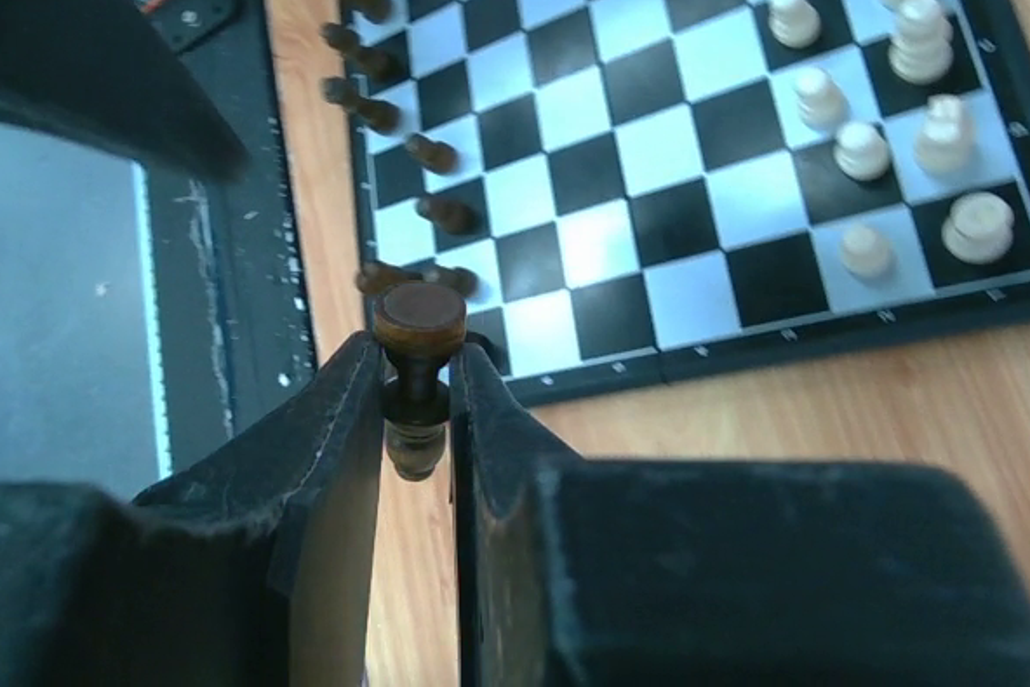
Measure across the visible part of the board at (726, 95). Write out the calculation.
Physical size ≈ 28.5 cm
Edges: (352, 158), (1026, 45)
Size in the image = √((1026 − 352)² + (158 − 45)²) = 683 px
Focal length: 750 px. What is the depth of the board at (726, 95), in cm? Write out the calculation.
Distance = focal length × physical size ÷ size in the image = 750 × 28.5 ÷ 683 = 31.3 cm
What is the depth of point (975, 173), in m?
0.247
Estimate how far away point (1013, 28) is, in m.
0.250
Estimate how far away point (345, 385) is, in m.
0.115
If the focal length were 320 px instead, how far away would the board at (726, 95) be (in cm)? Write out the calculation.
Distance = focal length × physical size ÷ size in the image = 320 × 28.5 ÷ 683 = 13.4 cm
